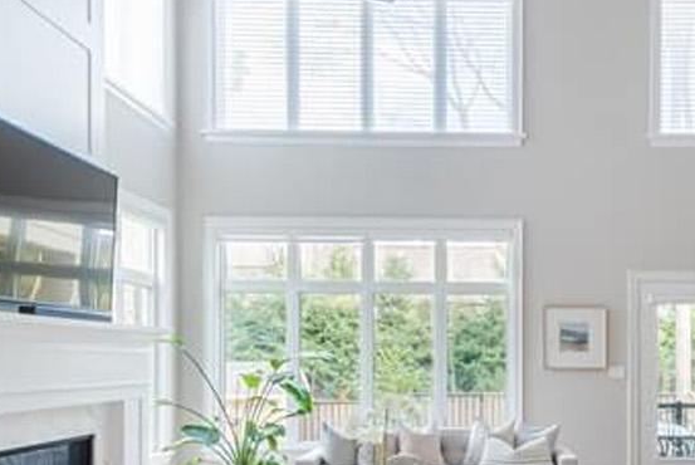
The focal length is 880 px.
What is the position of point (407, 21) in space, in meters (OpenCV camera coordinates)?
(0.65, -2.06, 9.00)

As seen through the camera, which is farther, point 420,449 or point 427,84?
point 427,84

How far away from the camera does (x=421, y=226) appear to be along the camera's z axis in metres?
8.69

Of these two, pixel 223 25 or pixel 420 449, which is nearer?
pixel 420 449

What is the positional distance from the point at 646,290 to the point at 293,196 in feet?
11.8

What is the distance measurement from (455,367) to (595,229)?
1946 mm

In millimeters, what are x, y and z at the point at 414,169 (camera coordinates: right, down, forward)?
(687, -611, 8761)

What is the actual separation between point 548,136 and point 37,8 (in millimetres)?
4583

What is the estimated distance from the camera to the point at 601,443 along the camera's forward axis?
26.9ft

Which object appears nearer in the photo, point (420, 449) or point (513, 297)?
point (420, 449)

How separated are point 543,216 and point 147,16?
403 centimetres

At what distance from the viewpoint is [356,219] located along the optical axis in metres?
8.80

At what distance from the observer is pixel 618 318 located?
8287 mm

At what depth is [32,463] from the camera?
5.45m

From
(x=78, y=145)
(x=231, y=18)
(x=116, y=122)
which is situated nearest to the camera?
(x=78, y=145)

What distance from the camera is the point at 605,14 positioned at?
8605mm

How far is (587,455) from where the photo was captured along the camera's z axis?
820 centimetres

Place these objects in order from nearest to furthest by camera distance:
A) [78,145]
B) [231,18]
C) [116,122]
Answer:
[78,145] → [116,122] → [231,18]

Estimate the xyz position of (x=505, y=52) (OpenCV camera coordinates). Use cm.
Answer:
(159, -177, 879)

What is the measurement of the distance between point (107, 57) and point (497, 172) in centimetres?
352

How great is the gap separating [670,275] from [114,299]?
4.99 m

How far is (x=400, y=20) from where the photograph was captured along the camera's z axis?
9.01m

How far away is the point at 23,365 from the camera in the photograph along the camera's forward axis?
515 cm
